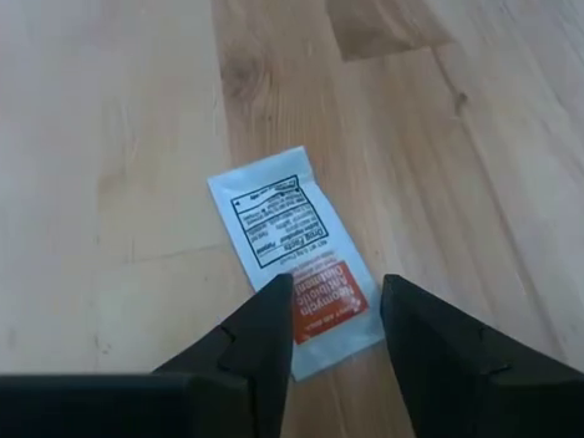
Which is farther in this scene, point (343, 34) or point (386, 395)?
point (343, 34)

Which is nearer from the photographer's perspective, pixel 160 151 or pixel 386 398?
pixel 386 398

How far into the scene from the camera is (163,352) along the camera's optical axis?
0.084 m

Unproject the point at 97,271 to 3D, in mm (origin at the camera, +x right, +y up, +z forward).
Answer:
(-43, -12, 90)

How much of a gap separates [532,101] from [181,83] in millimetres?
86

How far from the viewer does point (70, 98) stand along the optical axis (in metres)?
0.106

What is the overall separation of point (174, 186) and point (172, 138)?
0.013 m

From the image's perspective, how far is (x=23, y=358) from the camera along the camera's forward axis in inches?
3.37

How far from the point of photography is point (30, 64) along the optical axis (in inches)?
4.36

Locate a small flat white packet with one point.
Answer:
(294,259)

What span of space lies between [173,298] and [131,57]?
0.066 m

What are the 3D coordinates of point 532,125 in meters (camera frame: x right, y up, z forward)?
(0.056, 0.022, 0.093)

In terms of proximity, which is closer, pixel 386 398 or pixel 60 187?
pixel 386 398

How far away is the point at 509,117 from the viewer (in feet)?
0.308

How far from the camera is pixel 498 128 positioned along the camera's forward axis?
0.306 ft

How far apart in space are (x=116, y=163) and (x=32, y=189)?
0.068 feet

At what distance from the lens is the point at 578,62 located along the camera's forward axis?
9.7cm

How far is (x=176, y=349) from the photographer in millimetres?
84
